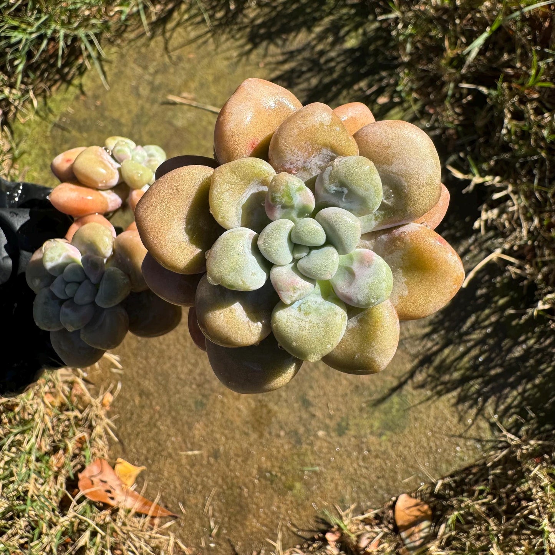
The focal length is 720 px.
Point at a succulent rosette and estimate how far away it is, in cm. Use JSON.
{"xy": [300, 239], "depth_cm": 20.2}
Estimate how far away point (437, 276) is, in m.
0.21
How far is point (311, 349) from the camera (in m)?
0.20
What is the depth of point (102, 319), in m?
0.25
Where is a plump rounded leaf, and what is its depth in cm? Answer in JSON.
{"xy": [178, 219], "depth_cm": 20.8}
